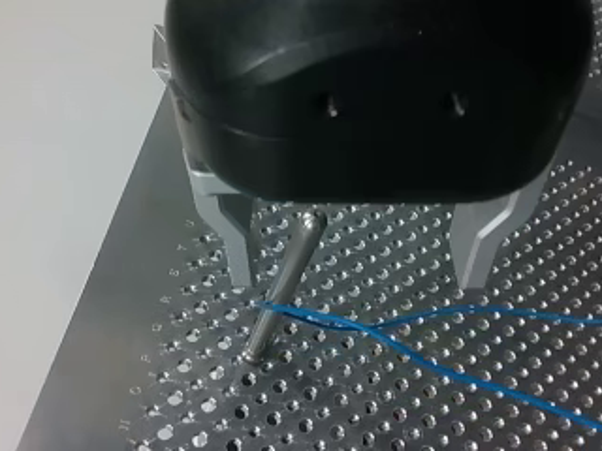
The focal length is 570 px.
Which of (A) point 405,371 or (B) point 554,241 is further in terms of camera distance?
(B) point 554,241

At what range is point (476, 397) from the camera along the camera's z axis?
1.254ft

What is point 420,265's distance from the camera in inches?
16.88

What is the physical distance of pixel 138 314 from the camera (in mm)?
359

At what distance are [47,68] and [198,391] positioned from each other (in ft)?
0.931

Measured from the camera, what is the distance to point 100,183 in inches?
16.00

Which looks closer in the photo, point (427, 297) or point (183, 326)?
point (183, 326)

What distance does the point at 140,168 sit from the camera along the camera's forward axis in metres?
0.417

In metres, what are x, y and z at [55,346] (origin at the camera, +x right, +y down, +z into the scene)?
(-0.144, 0.072, 0.340)

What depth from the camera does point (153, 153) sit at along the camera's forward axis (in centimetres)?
42.6

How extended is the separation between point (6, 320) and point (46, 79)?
0.200m

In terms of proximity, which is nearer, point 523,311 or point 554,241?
point 523,311

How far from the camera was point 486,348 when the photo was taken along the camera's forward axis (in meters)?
0.406

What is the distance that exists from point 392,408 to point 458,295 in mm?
106

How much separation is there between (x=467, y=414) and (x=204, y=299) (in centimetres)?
19.2

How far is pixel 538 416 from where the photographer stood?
0.386 metres

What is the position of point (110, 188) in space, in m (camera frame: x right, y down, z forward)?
(-0.133, -0.025, 0.405)
